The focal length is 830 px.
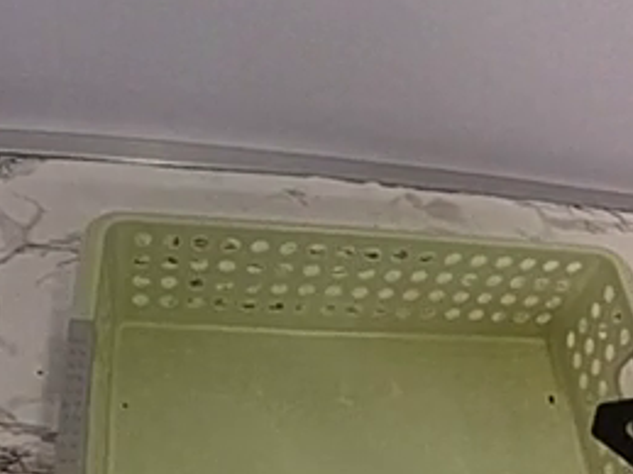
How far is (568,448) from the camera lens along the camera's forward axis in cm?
47.5

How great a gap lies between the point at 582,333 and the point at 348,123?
0.227 meters

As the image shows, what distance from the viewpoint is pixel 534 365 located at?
51.0 cm

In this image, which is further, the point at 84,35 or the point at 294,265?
the point at 84,35

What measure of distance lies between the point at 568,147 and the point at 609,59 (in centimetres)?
9.1

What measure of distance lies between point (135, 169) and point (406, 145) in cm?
20.6

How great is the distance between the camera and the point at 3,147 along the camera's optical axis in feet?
1.695

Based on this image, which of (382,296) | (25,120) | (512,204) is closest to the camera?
(382,296)

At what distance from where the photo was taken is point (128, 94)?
0.544 m

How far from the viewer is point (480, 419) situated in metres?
0.475

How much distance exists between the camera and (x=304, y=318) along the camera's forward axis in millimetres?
475

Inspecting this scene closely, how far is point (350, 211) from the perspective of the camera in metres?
0.566

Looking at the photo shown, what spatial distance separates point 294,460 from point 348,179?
0.228 meters

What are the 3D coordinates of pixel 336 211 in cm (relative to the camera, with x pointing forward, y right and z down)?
(56.1, 1.3, -1.7)

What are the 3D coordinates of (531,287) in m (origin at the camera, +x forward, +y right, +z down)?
(0.481, 0.128, 0.030)

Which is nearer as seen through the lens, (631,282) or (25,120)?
(631,282)

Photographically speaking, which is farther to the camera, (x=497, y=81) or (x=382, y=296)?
(x=497, y=81)

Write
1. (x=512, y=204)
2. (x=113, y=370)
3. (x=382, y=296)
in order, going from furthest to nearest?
(x=512, y=204), (x=382, y=296), (x=113, y=370)

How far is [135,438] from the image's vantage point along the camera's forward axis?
409mm

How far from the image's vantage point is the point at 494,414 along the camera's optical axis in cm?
47.8

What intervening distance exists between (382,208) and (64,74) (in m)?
0.236

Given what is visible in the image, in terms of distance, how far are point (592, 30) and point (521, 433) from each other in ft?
0.945

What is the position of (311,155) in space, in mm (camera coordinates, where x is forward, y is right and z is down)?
(610, -4, -60)
